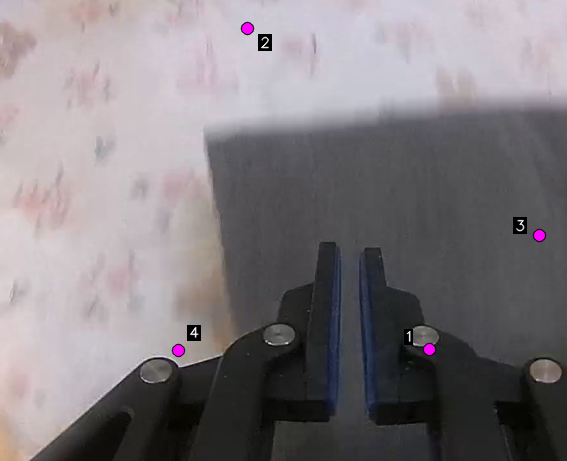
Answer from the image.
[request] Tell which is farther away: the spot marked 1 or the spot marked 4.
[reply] The spot marked 4
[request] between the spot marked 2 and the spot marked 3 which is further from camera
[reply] The spot marked 2
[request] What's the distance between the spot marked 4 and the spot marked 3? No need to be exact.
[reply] 23 cm
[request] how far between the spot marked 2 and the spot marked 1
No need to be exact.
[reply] 32 cm
